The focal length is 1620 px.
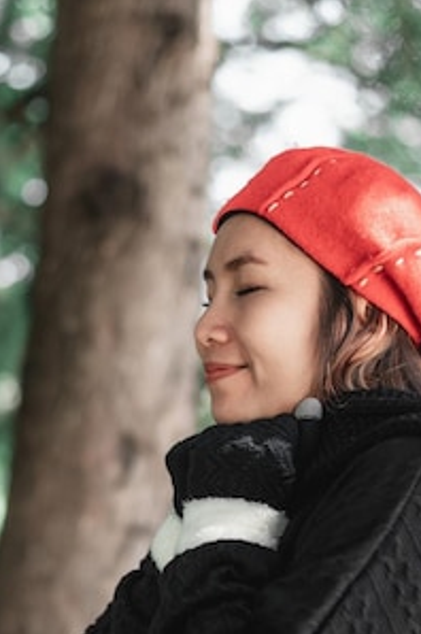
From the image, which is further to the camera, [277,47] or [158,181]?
[277,47]

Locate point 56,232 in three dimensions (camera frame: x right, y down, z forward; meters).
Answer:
(-0.47, -0.26, 4.97)

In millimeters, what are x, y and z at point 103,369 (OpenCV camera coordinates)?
(-319, 155, 4808)

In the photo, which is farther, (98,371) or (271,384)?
(98,371)

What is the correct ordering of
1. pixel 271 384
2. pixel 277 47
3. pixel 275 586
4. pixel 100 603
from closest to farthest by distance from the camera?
1. pixel 275 586
2. pixel 271 384
3. pixel 100 603
4. pixel 277 47

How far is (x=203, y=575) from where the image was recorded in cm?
167

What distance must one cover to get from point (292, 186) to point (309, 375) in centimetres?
24

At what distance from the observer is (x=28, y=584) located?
4.70m

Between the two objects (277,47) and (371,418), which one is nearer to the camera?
(371,418)

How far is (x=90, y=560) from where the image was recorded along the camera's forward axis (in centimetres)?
469

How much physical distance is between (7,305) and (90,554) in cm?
318

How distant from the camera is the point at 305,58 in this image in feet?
24.6

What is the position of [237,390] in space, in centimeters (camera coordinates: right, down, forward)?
(3, 9, 196)

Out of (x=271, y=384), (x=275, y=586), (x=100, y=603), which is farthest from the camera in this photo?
(x=100, y=603)

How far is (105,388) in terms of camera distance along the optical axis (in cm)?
480

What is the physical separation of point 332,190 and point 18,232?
547 centimetres

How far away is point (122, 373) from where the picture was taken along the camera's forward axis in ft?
15.8

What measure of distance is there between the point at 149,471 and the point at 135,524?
0.17 metres

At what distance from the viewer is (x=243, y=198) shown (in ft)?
6.67

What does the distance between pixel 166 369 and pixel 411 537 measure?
3241 millimetres

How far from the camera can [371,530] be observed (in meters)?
1.64

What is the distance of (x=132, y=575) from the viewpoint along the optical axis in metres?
1.95

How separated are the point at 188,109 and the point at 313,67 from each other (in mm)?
2522
